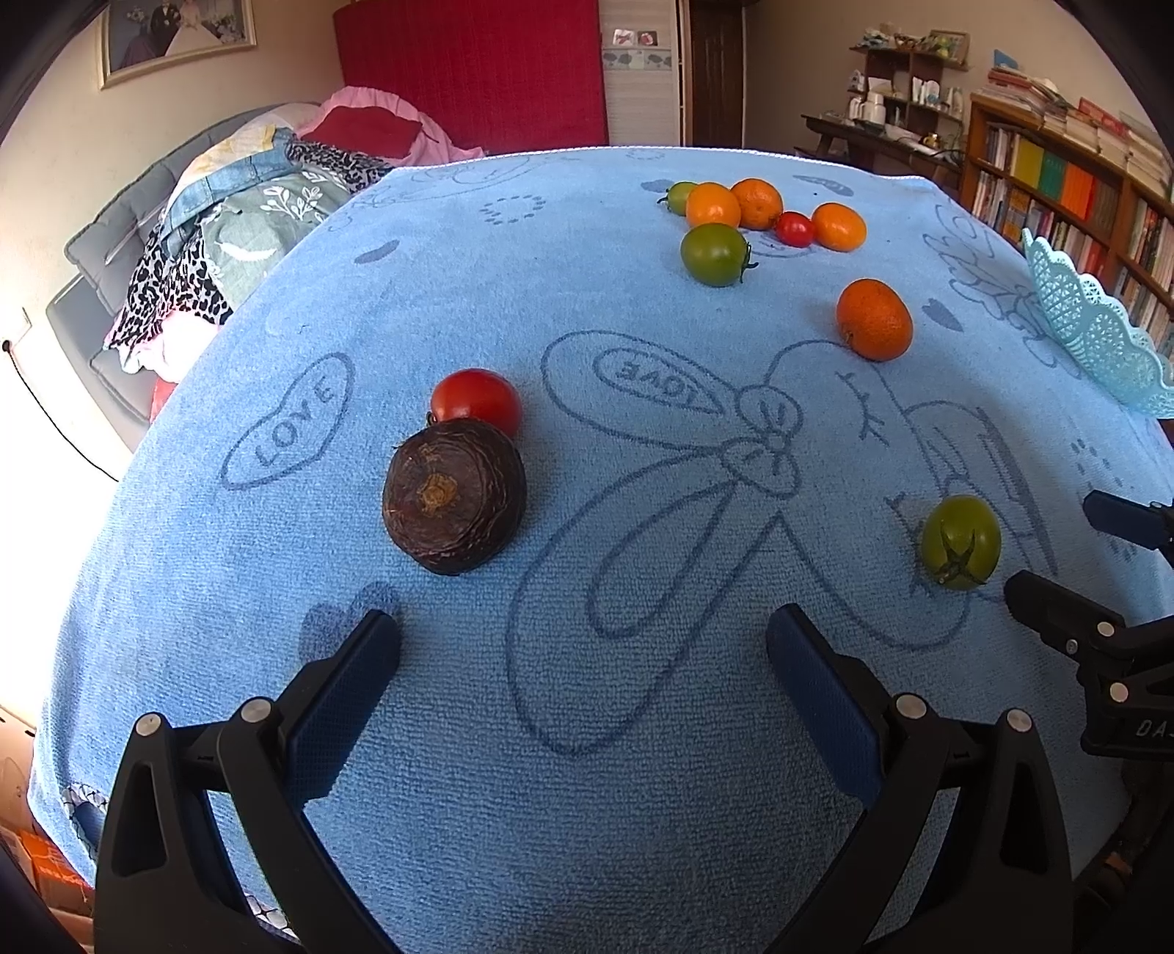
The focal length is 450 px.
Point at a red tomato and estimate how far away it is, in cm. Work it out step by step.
Location: (475, 392)
Endpoints: (435, 389), (521, 409)
Size in pixels = √((521 − 435)² + (409 − 389)²) = 88 px
Physical size ≈ 2.8 cm
Depth = focal length × physical size ÷ size in pixels = 450 × 2.8 ÷ 88 = 14.3 cm
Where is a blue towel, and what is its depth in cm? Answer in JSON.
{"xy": [585, 759], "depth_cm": 9.1}
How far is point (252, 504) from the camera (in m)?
0.136
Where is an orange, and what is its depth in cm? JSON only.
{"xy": [874, 319], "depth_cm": 15.3}
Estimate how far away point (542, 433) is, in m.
0.151
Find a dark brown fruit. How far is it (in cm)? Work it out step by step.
Location: (454, 492)
Endpoints: (418, 433), (491, 557)
Size in pixels = √((491 − 418)² + (557 − 433)²) = 144 px
Physical size ≈ 3.7 cm
Depth = focal length × physical size ÷ size in pixels = 450 × 3.7 ÷ 144 = 11.6 cm
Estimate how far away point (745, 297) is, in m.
0.204
